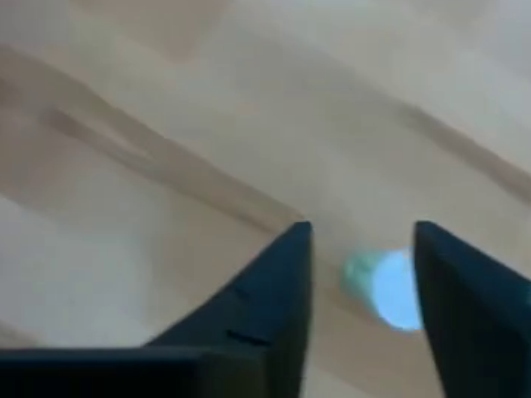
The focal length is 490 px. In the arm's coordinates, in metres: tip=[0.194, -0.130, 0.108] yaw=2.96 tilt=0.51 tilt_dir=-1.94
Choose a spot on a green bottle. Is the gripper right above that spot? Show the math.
Green bottle: at (384, 289)
Where the gripper would land: (322, 246)
Error right in the picture ≈ 0.017 m
Error up in the picture ≈ -0.015 m
Picture right, in the arm's axes = (cos(yaw), sin(yaw)) = (cos(2.96), sin(2.96)) = (-0.984, 0.181)
Picture up, in the arm's axes = (-sin(yaw), cos(yaw)) = (-0.181, -0.984)
Move = error right · picture right + error up · picture up = 0.017 · (-0.984, 0.181) + (-0.015) · (-0.181, -0.984) = (-0.014, 0.018) m
Goal = tip + move = (0.194, -0.130) + (-0.014, 0.018) = (0.180, -0.112) m
Distance to move = √((-0.014)² + 0.018²) = 0.023 m
Lined up (within 0.02 m)? 0.023 ≥ 0.02, so no
